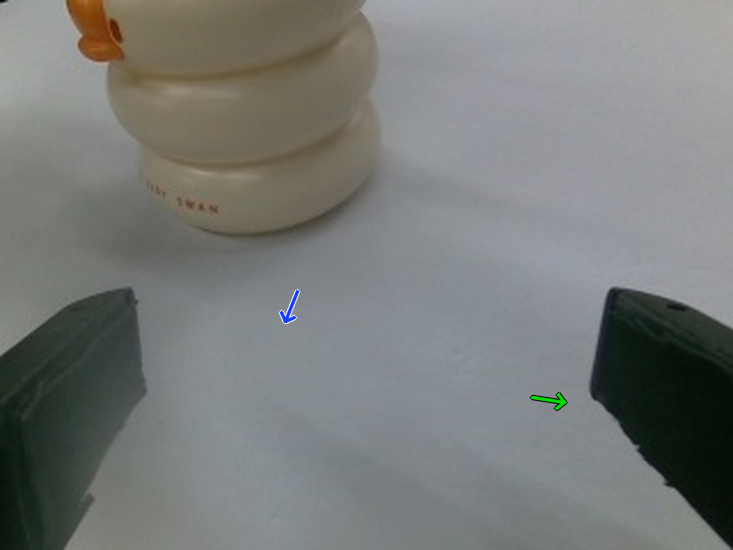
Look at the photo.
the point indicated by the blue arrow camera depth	16.4 cm
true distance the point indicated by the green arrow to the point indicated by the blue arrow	8.6 cm
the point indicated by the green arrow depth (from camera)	14.0 cm
